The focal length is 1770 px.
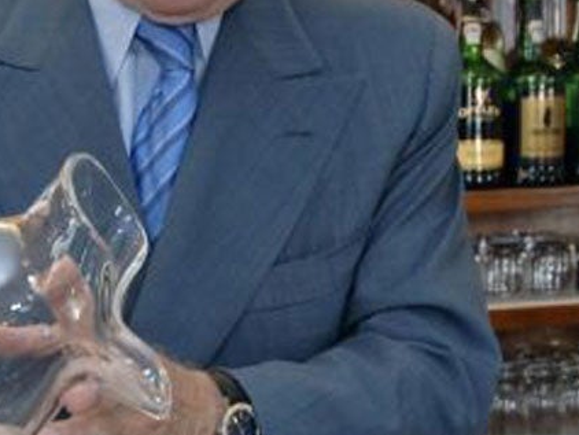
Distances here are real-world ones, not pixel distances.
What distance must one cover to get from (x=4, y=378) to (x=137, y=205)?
60 centimetres

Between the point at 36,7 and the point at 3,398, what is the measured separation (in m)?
0.71

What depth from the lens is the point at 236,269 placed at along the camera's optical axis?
67.0 inches

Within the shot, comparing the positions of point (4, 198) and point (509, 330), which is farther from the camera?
point (509, 330)

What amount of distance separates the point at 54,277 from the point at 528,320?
6.59 feet

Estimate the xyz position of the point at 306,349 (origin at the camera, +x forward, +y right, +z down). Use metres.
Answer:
(1.76, 0.02, 0.13)

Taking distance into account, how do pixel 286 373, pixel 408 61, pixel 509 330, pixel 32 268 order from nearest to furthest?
pixel 32 268 < pixel 286 373 < pixel 408 61 < pixel 509 330

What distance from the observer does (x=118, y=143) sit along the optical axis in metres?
1.68

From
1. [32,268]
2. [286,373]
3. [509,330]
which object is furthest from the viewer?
[509,330]

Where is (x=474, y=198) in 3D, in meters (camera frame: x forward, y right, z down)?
(3.00, 0.31, -0.03)

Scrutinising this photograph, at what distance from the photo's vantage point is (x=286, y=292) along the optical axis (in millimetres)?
1737

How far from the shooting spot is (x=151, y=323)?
1691mm

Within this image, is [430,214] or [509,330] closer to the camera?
[430,214]

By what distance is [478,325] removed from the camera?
1752mm

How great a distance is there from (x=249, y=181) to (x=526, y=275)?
1542mm

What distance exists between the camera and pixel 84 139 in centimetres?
168

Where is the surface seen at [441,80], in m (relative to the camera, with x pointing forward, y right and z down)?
(1.84, 0.16, -0.14)

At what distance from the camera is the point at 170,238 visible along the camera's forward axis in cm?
167

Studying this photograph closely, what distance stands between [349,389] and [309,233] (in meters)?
0.21

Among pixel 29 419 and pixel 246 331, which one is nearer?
pixel 29 419

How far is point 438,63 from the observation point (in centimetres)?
184

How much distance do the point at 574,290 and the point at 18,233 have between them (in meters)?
2.21

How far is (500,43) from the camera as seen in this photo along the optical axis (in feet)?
10.5
